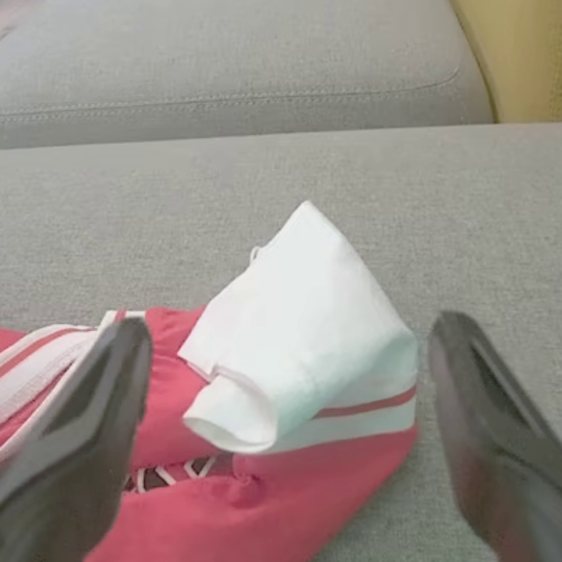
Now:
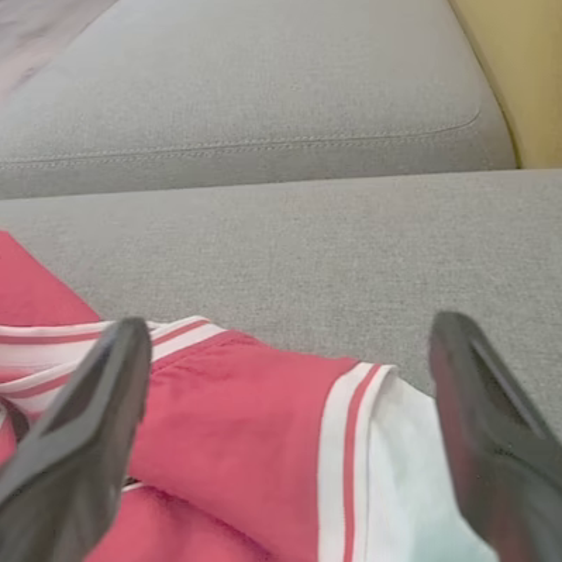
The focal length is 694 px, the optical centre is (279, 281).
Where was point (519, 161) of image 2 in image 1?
[495, 115]
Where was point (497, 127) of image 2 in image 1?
[476, 84]
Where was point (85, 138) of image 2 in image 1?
[65, 91]
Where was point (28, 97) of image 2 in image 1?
[8, 51]
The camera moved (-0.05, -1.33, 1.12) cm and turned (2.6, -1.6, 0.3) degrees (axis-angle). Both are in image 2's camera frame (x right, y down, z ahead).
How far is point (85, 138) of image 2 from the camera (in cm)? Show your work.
Same point in image 1: (65, 91)
Lens distortion: small
Without the rotation = (65, 91) rotated by (-2.6, 1.6, -0.3) degrees = (87, 127)
Shift in y = 127 - 138 = -11 px
Pixels from centre = 127 - 281 = -154 px
Depth = (focal length · move down - pixels from centre · move ahead) / shift = (694 · (-1.33) - (-154) · 1.12) / (-11) = (-923.02 - (-172.48)) / (-11) = -750.54 / (-11) = 68.2 cm
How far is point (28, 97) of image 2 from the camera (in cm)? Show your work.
Same point in image 1: (8, 51)
Lens distortion: small
Without the rotation = (8, 51) rotated by (-2.6, 1.6, -0.3) degrees = (33, 89)
Shift in y = 89 - 97 = -8 px, too small to triangulate
Estimated depth ≈ 76.4 cm
